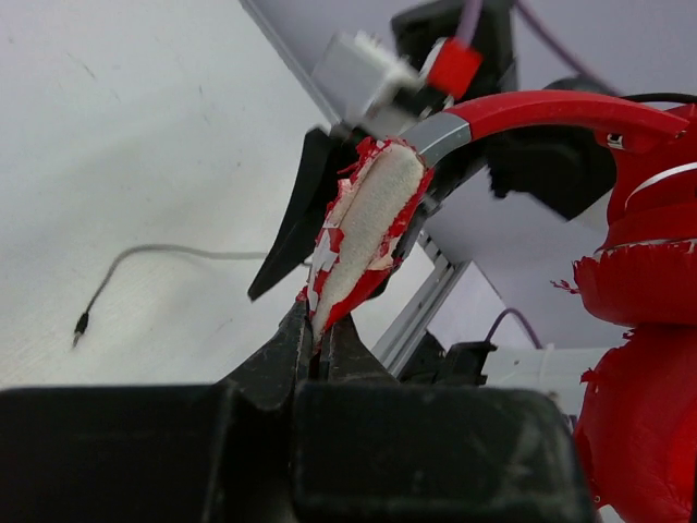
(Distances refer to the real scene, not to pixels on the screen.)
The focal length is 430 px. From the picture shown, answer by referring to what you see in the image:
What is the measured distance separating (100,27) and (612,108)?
56.9cm

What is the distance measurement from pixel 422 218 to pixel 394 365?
383mm

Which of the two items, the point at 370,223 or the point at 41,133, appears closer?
the point at 370,223

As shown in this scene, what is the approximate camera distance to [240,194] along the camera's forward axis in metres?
0.536

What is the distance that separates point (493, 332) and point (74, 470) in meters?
0.772

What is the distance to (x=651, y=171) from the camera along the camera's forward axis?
0.136 m

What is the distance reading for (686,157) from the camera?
12.6cm

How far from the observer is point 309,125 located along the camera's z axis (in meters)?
0.646

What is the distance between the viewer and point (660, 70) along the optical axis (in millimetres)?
475

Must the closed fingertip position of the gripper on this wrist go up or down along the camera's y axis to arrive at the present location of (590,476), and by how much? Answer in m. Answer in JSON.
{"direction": "down", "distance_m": 0.062}

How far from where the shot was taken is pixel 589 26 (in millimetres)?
489

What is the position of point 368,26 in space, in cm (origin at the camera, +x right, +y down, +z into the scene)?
(4.2, -35.2, 62.5)

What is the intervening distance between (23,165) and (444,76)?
0.404 m

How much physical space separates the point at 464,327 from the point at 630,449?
572mm

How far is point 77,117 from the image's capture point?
1.465ft

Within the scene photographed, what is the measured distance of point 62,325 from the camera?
0.383 meters

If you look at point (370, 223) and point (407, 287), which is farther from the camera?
point (407, 287)

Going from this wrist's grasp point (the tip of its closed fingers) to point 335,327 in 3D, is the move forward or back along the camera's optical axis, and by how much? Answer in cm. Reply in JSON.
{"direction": "back", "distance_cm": 3.3}

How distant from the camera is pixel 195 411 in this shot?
0.035 m

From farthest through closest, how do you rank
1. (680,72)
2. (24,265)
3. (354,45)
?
(680,72)
(24,265)
(354,45)

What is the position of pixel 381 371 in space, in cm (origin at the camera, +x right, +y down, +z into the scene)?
(0.8, 2.2, 8.8)

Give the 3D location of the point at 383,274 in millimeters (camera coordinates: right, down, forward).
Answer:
(12, 2, 118)

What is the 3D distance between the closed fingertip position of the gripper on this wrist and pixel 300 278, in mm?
403

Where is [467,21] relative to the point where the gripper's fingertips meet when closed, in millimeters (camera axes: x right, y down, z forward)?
(77, -154, 88)

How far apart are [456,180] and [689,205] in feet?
0.572

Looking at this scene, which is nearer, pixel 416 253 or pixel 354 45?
pixel 354 45

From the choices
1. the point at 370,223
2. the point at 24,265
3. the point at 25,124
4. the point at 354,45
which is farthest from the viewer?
the point at 25,124
